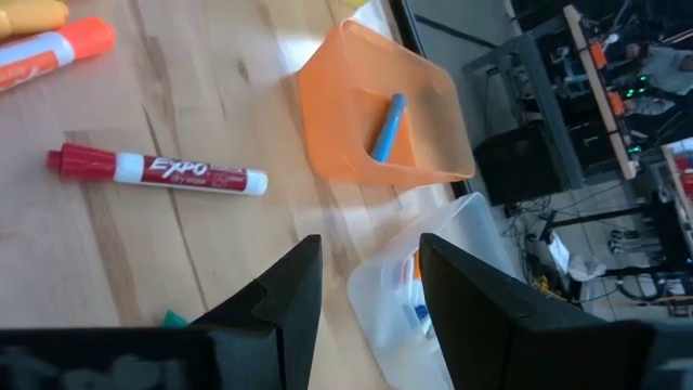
[request] How much farther off is point column 631, row 107 than the red-and-white marker near column 157, row 169?
a: 98.6 in
b: 208.6 in
c: 143.4 in
d: 67.8 in
[reply] a
[request] How much farther off is point column 384, row 33 than point column 293, row 169?
a: 6.5 in
b: 9.9 in
[reply] a
[request] How much farther off is point column 488, row 140 than point column 167, row 166?
a: 173.0 in
b: 53.1 in
c: 29.4 in
d: 95.8 in
[reply] d
[request] How much farther off is point column 541, row 166 than point column 82, row 186?
a: 21.1 in
b: 179.1 in
c: 87.8 in
d: 43.0 in
[reply] c
